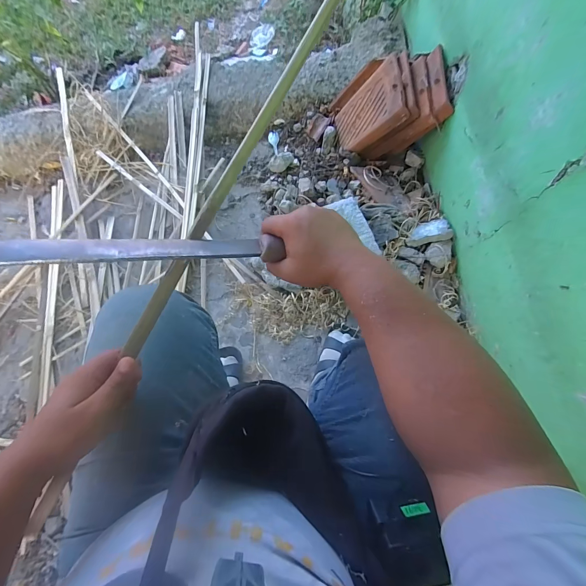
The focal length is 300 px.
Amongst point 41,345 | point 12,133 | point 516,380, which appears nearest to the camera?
point 516,380

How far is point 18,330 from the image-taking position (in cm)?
85.0

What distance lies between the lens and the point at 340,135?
0.95 m

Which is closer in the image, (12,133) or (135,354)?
(135,354)

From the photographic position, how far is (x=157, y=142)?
1027mm

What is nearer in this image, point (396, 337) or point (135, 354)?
point (396, 337)

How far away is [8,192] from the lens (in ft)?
3.32

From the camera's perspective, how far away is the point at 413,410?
0.27 m

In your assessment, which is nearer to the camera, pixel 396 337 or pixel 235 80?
pixel 396 337

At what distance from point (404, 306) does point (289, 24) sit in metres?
1.97

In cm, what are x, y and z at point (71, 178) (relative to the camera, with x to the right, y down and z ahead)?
(-68.5, -35.6, 93.8)

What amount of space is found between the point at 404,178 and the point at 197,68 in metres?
0.77

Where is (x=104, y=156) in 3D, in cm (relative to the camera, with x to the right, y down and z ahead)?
(-58.5, -42.4, 94.1)

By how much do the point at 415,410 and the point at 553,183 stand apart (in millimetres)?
467

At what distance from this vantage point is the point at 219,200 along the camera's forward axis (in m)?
0.35

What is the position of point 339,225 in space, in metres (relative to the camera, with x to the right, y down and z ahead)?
(0.052, -0.075, 0.336)

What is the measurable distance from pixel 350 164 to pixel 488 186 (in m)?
0.41

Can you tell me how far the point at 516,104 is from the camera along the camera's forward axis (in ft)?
1.79

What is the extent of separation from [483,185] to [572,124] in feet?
0.69

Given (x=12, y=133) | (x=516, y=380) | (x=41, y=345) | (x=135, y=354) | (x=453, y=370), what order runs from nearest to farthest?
(x=453, y=370), (x=135, y=354), (x=516, y=380), (x=41, y=345), (x=12, y=133)

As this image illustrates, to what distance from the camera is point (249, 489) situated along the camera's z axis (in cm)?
32.3

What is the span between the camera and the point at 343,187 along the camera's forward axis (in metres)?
0.92

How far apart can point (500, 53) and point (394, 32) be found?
0.53 m
